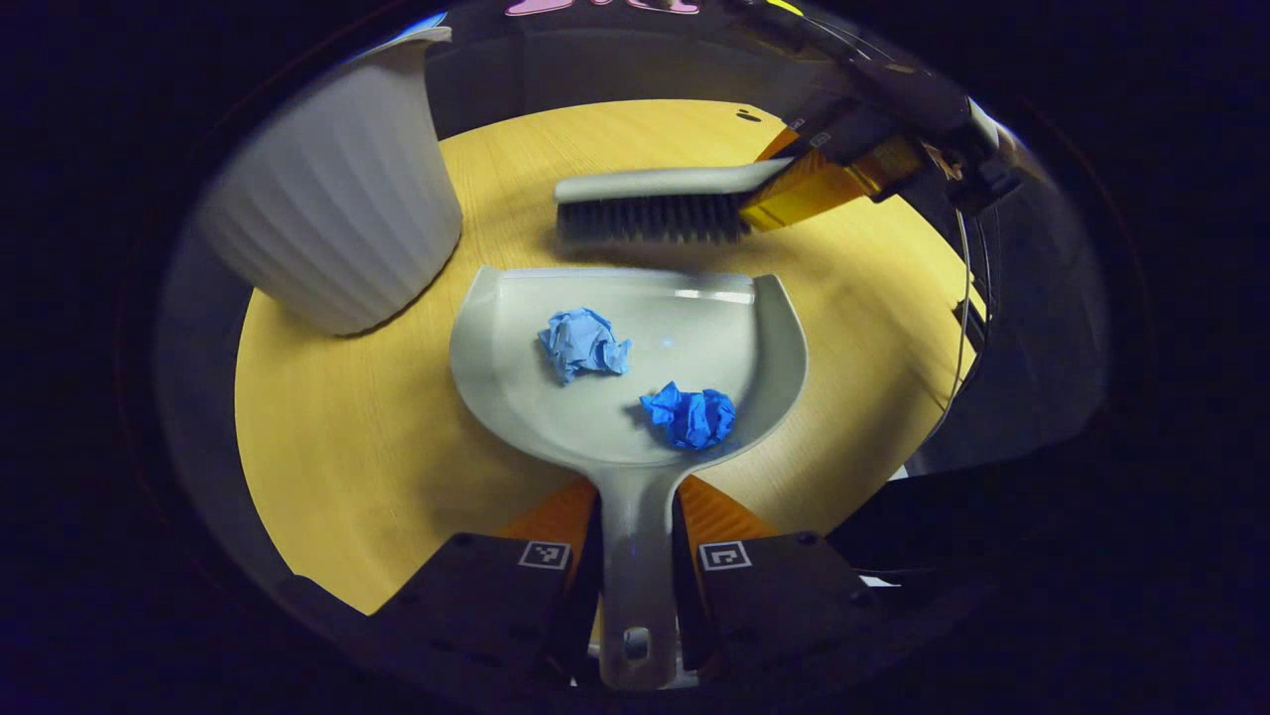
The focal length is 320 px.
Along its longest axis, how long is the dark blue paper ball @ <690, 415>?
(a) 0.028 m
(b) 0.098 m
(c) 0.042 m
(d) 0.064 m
c
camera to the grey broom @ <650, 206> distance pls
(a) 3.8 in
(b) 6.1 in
b
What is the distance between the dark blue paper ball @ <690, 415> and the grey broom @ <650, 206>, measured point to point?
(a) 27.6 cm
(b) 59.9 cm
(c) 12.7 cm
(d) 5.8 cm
c
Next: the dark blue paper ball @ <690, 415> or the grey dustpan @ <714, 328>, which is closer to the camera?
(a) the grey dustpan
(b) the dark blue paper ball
b
